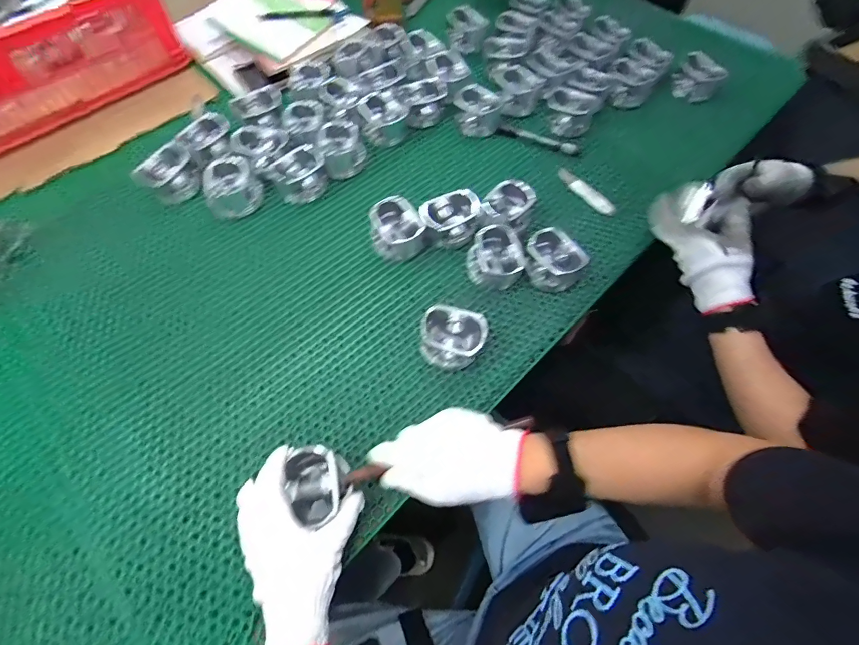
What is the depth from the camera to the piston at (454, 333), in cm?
49.3
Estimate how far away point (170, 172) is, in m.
0.58
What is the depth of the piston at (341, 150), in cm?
63.2
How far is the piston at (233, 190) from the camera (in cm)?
59.8
